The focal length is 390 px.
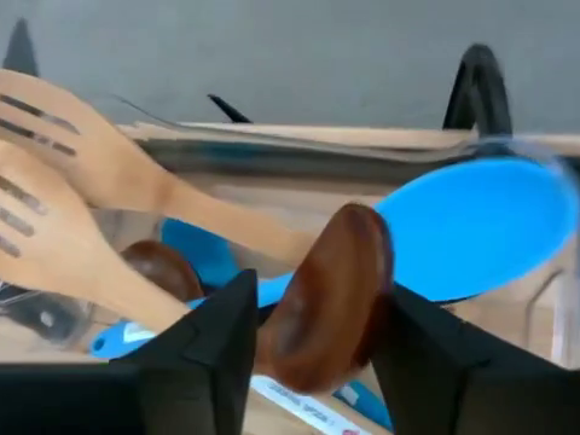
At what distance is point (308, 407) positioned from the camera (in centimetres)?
18.4

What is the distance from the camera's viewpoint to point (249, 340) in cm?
8.7

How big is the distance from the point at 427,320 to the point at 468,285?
101 millimetres

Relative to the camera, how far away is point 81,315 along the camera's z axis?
0.283m

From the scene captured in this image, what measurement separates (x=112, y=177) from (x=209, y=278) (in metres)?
0.084

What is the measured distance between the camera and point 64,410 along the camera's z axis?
0.110ft

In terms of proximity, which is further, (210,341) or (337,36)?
(337,36)

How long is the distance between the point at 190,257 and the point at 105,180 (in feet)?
0.243

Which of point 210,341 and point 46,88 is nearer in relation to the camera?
point 210,341

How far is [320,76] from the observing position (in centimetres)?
133.9

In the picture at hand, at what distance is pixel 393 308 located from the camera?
0.081 metres

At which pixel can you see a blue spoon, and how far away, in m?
[480,230], 0.158 m

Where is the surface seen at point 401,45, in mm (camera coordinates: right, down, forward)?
(370, -571, 1313)

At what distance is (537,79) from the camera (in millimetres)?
1167

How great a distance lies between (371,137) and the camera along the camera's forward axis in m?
0.269

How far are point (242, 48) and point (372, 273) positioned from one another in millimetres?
1529

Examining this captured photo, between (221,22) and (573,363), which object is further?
(221,22)

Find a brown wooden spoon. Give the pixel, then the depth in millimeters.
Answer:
(334, 301), 93 millimeters

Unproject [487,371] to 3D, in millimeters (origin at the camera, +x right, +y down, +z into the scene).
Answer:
(27, 21, 54)
